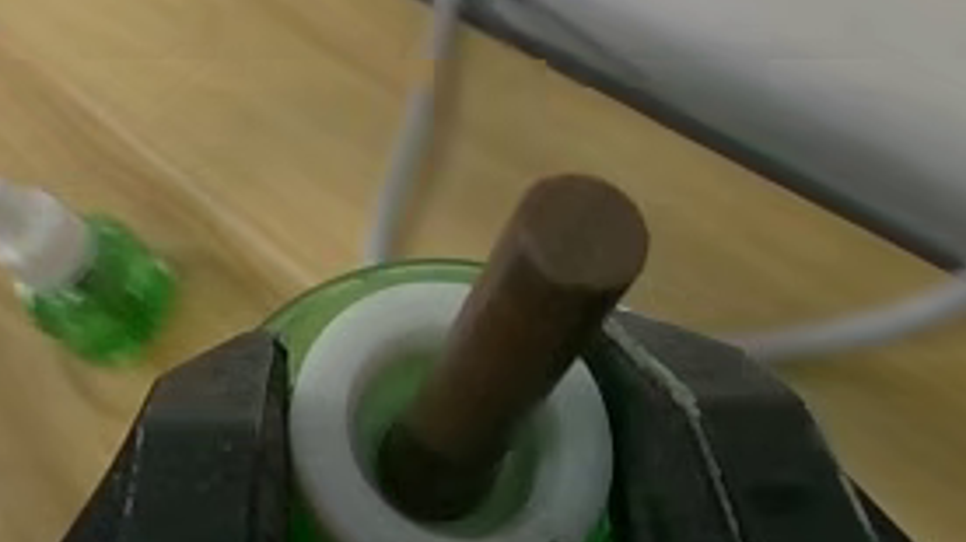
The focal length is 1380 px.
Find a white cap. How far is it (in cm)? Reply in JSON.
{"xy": [36, 236], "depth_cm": 42.3}
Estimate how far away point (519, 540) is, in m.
0.088
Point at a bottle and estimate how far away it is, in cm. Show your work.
Position in the image: (92, 281)
Edge pixels: (22, 297), (98, 214)
Size in pixels = √((98 − 22)² + (297 − 214)²) = 113 px
Real size ≈ 3.5 cm
Depth = focal length × real size ÷ size in pixels = 1380 × 3.5 ÷ 113 = 42.7 cm
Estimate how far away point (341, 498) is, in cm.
8.8
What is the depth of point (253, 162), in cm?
48.1
